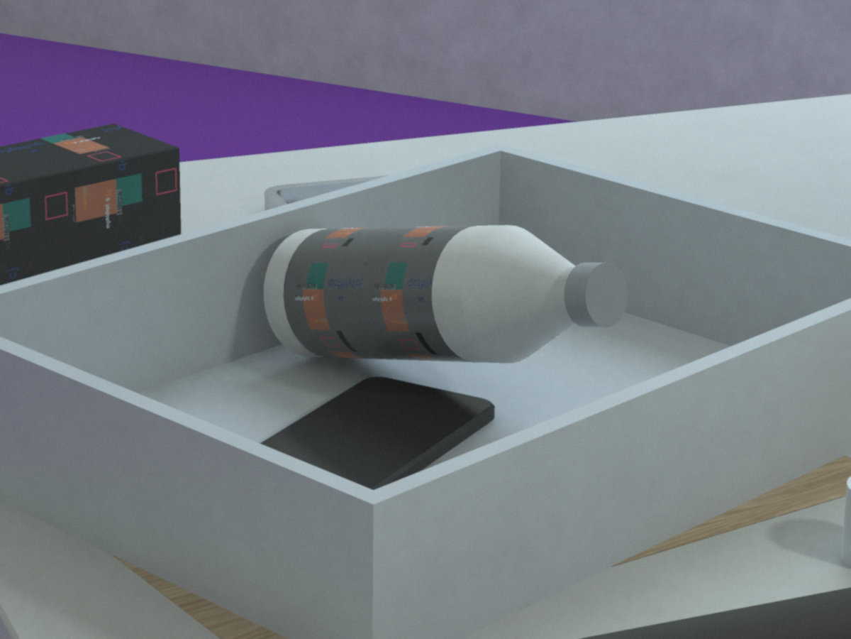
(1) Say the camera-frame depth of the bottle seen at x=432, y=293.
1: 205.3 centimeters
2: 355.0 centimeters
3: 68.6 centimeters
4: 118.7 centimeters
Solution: 4: 118.7 centimeters
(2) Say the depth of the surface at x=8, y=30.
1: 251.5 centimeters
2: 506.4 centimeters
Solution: 2: 506.4 centimeters
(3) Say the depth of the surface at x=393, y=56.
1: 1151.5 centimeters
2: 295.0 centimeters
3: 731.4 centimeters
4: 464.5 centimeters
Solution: 4: 464.5 centimeters
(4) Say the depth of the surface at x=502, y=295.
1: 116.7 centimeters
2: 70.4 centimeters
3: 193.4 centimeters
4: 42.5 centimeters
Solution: 1: 116.7 centimeters
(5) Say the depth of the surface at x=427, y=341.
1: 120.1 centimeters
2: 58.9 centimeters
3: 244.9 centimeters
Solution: 1: 120.1 centimeters
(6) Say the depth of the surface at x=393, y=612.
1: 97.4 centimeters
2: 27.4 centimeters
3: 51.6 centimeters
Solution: 1: 97.4 centimeters
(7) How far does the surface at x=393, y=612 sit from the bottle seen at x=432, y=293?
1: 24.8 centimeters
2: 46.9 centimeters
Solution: 1: 24.8 centimeters
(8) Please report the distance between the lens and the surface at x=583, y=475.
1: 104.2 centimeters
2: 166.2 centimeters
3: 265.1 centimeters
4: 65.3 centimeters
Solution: 1: 104.2 centimeters
